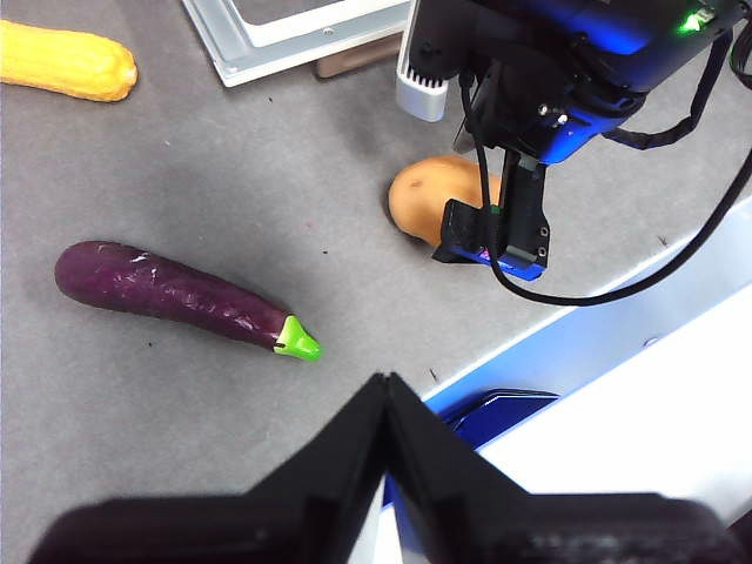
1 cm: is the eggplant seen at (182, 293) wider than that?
yes

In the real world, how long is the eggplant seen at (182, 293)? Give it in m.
0.153 m

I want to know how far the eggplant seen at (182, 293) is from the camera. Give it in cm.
31.9 cm

